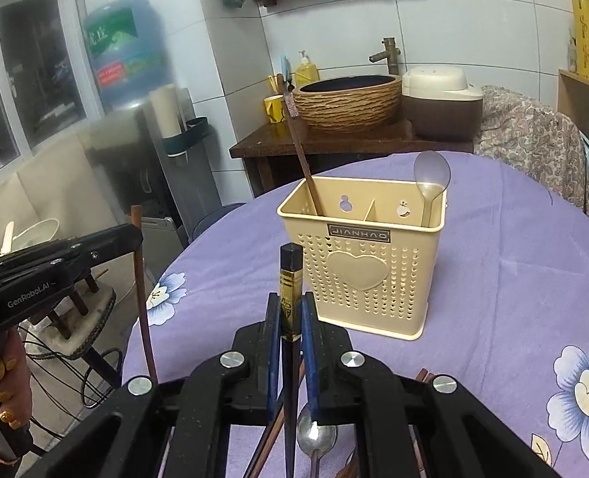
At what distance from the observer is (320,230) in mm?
251

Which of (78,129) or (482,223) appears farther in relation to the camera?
(78,129)

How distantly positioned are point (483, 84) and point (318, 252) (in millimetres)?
1144

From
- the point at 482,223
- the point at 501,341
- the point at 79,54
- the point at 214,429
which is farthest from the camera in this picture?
the point at 79,54

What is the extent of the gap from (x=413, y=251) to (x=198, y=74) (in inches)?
39.46

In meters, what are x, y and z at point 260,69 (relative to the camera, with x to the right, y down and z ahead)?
(-0.142, -0.704, 1.101)

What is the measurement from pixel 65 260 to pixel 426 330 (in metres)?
0.331

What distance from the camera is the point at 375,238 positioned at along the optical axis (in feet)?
0.752

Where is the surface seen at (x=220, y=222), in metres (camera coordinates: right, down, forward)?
(-0.144, -0.031, 0.568)

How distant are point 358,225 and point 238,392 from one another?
0.179 m

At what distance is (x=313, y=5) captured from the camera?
37.33 inches

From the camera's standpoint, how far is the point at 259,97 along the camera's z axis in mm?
1128

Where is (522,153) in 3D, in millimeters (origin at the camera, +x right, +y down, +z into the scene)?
(601, -216, 597)

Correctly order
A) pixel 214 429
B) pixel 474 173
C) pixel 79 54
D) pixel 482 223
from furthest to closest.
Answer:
pixel 79 54 > pixel 474 173 > pixel 482 223 > pixel 214 429

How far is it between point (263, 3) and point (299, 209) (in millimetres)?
1213

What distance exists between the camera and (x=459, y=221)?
0.423 metres

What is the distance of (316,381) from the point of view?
2.82 inches

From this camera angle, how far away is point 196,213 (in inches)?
43.90

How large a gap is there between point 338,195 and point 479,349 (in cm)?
22.6

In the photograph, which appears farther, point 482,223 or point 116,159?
point 116,159

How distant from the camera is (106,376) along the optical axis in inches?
29.96

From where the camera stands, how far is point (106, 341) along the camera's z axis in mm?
992

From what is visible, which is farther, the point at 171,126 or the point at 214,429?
the point at 171,126
